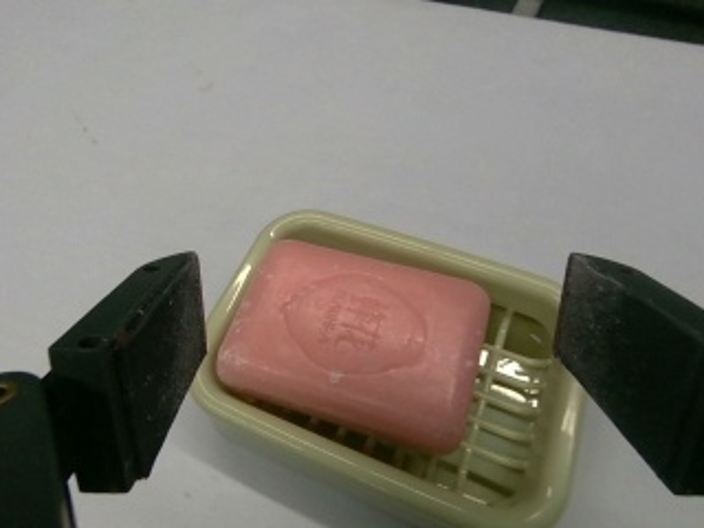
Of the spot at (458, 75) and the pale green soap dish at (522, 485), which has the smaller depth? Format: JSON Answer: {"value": "pale green soap dish at (522, 485)"}
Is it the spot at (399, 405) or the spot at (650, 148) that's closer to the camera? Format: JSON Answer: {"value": "spot at (399, 405)"}
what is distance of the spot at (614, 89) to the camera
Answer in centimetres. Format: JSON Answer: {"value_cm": 26.1}
